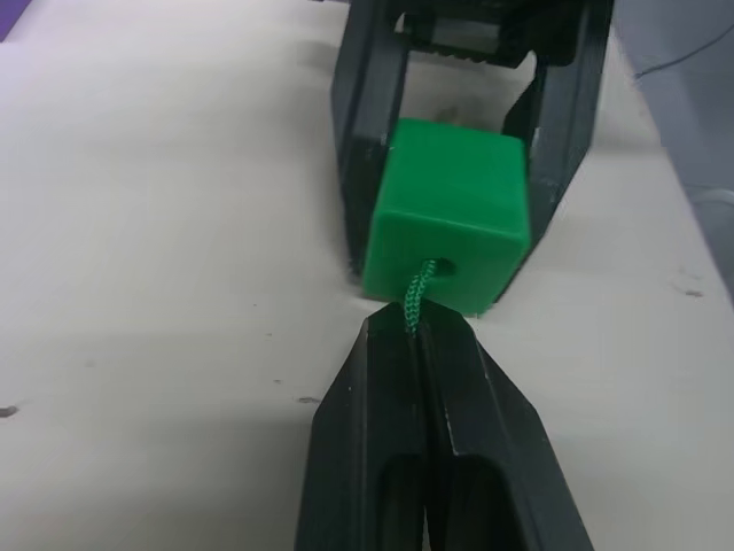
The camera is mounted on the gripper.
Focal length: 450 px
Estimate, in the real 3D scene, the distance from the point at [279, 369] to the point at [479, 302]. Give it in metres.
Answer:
~0.050 m
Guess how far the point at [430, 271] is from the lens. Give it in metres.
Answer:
~0.099 m
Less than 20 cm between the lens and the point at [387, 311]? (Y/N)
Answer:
Y
